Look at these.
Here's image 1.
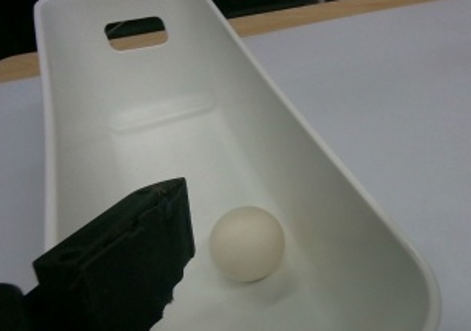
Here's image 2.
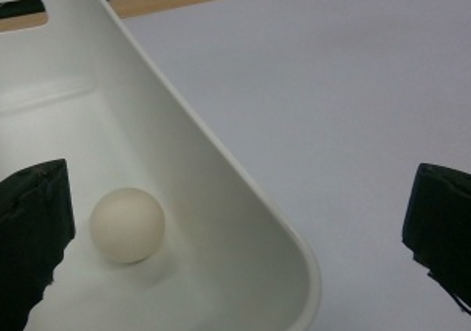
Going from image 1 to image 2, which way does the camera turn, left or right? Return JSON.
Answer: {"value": "right"}
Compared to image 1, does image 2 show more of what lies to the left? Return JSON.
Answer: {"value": "no"}
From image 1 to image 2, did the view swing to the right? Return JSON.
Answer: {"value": "yes"}
